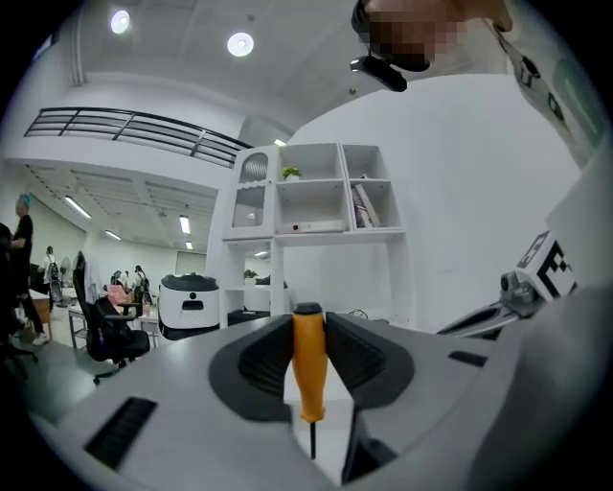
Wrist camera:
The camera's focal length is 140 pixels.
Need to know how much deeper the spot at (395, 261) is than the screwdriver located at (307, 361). approximately 73.5 centimeters
